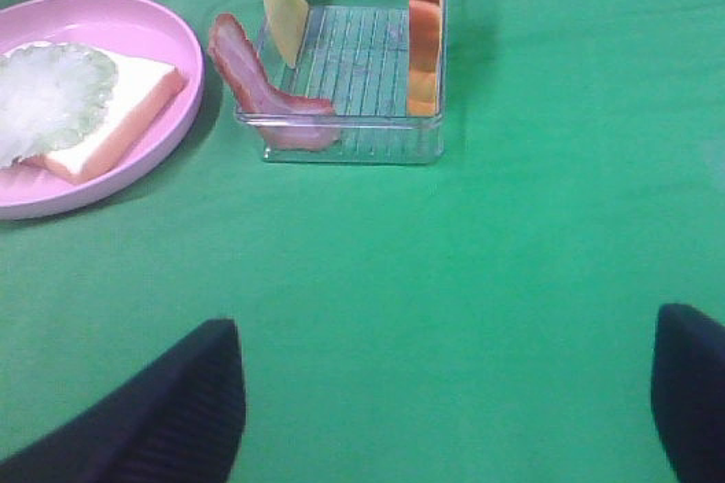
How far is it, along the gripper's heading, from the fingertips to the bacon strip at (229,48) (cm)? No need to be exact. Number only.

33

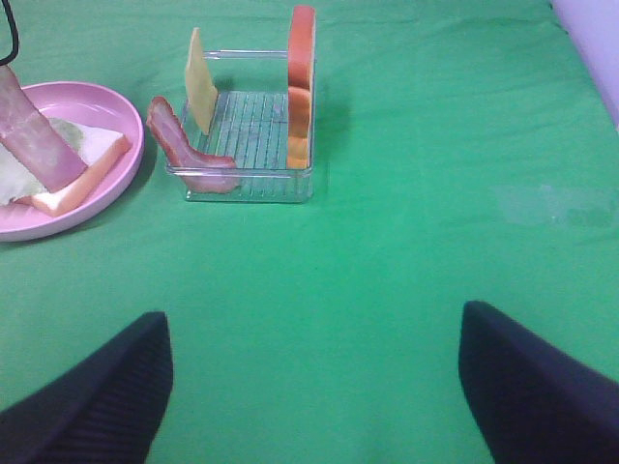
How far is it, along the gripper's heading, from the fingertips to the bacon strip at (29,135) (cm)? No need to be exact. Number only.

33

